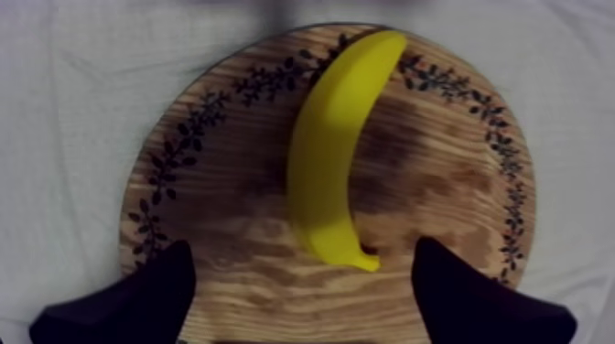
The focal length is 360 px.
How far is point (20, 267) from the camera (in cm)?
19.0
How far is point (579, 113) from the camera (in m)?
0.24
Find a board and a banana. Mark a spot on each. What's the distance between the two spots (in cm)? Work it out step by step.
Board: pixel (206, 174), depth ≈ 19.7 cm
Banana: pixel (334, 146), depth ≈ 17.5 cm
Gap across the image ≈ 7.3 cm
Depth gap = 19.7 − 17.5 = 2.2 cm
Distance = √(gap across the image² + depth gap²) = √(7.3² + 2.2²) = 7.6 cm
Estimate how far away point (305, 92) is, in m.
0.20
